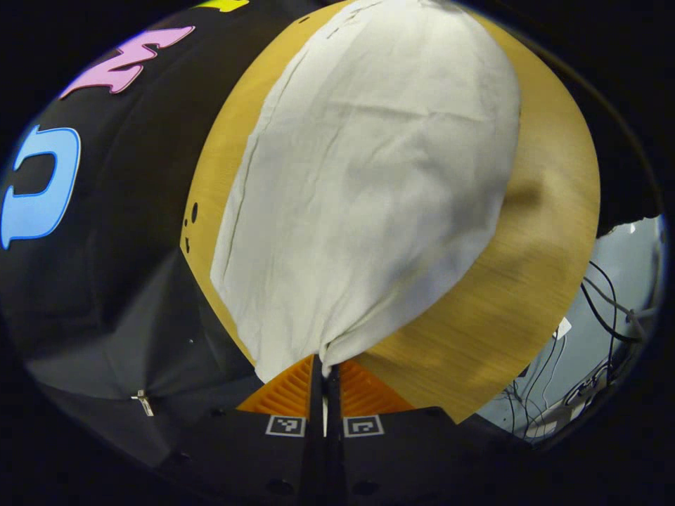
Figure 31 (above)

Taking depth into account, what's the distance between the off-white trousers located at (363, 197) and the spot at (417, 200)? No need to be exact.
around 41 mm
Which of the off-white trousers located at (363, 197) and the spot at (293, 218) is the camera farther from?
the spot at (293, 218)
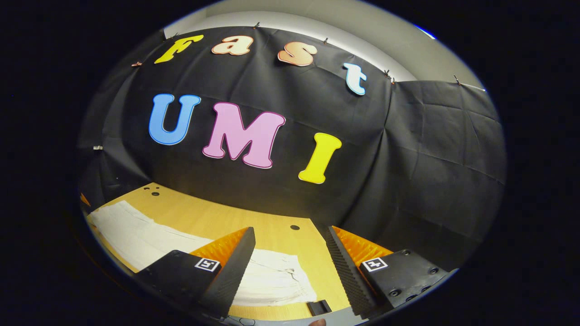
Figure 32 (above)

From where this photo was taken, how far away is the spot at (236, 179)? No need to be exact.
around 477 mm
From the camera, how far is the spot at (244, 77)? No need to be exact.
around 367 mm
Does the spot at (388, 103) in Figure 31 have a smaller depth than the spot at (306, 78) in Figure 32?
yes
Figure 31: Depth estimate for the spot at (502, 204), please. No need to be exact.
around 92 mm
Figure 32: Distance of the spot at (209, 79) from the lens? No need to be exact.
around 339 mm
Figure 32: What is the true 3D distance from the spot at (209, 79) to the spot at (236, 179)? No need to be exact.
around 410 mm
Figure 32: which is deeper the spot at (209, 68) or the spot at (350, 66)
the spot at (350, 66)
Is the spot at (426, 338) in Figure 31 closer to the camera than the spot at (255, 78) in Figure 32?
yes
